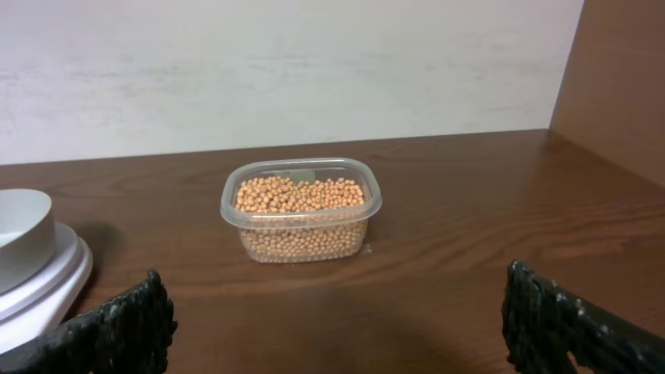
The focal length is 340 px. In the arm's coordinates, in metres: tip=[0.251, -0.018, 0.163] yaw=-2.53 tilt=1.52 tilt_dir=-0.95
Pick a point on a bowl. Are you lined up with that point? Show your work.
Bowl: at (24, 252)
Going straight down, the gripper lands: below the picture
Offset right in the picture ≈ -0.247 m
Offset up in the picture ≈ 0.141 m
Picture right, in the arm's axes = (cos(yaw), sin(yaw)) = (cos(-2.53), sin(-2.53)) = (-0.819, -0.574)
Picture up, in the arm's axes = (-sin(yaw), cos(yaw)) = (0.574, -0.819)
Move = offset right * picture right + offset up * picture up = -0.247 * (-0.819, -0.574) + 0.141 * (0.574, -0.819) = (0.283, 0.026) m
Target = tip + move = (0.251, -0.018) + (0.283, 0.026) = (0.534, 0.008) m
Distance to move = sqrt(0.283^2 + 0.026^2) = 0.284 m
Lined up (within 0.02 m)? 0.284 >= 0.02, so no
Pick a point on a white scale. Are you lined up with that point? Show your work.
White scale: at (35, 304)
Going straight down, the gripper lands: below the picture
Offset right in the picture ≈ -0.247 m
Offset up in the picture ≈ 0.130 m
Picture right, in the arm's axes = (cos(yaw), sin(yaw)) = (cos(-2.53), sin(-2.53)) = (-0.819, -0.574)
Picture up, in the arm's axes = (-sin(yaw), cos(yaw)) = (0.574, -0.819)
Move = offset right * picture right + offset up * picture up = -0.247 * (-0.819, -0.574) + 0.130 * (0.574, -0.819) = (0.277, 0.035) m
Target = tip + move = (0.251, -0.018) + (0.277, 0.035) = (0.528, 0.017) m
Distance to move = sqrt(0.277^2 + 0.035^2) = 0.279 m
Lined up (within 0.02 m)? 0.279 >= 0.02, so no
